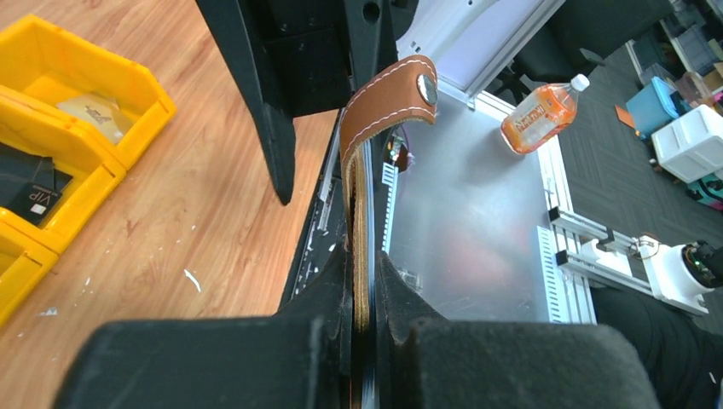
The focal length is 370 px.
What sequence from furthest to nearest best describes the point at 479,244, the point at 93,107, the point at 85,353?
the point at 479,244 > the point at 93,107 > the point at 85,353

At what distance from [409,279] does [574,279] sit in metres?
0.400

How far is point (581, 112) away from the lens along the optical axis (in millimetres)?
3226

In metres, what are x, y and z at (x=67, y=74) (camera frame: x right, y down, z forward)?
(-0.404, -0.180, 0.489)

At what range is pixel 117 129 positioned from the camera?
491mm

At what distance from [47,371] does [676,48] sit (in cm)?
545.3

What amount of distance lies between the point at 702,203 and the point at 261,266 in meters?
4.328

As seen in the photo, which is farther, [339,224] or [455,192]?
[455,192]

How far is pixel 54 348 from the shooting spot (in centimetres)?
36.6

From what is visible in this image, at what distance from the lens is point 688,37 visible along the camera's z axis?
3.870 metres

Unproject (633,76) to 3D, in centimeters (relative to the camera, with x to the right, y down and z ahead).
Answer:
(310.1, -154.6, 425.7)

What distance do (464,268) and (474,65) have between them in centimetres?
49.4

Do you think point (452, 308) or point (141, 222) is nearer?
point (141, 222)

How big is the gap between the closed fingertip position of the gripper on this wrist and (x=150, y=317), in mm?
375

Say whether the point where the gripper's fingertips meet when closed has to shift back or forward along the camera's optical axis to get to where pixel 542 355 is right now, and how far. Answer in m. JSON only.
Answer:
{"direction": "back", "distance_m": 0.116}

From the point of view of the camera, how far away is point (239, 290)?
46.7 cm

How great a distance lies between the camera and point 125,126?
19.73 inches

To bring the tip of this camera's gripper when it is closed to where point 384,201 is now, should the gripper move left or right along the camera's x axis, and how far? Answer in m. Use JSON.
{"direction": "right", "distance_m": 0.028}

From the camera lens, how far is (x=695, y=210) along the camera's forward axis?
3.247m

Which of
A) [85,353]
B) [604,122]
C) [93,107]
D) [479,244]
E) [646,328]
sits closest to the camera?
[85,353]

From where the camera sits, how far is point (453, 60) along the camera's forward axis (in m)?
0.854

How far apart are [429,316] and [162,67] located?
646 millimetres

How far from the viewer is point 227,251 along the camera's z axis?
1.587 feet

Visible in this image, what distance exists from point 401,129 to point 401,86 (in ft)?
2.151

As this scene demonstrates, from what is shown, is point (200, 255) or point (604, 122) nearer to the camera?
point (200, 255)

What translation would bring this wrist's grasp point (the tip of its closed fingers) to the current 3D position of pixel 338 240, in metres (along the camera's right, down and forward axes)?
(-0.044, 0.031, 0.414)

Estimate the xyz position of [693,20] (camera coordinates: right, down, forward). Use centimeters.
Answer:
(345.7, -199.2, 387.5)
